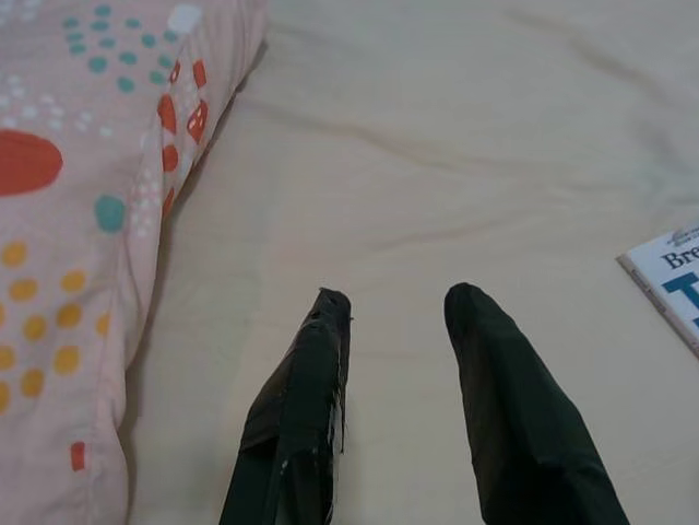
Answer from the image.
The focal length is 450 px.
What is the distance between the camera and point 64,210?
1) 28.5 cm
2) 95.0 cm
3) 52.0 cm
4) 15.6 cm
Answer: 1)
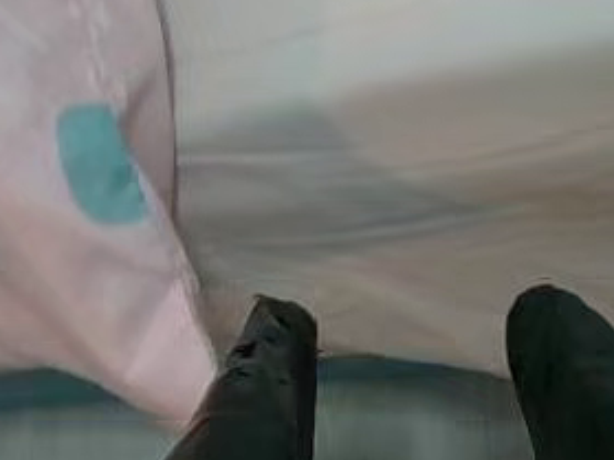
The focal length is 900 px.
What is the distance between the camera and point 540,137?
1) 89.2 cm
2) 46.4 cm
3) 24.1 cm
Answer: 3)
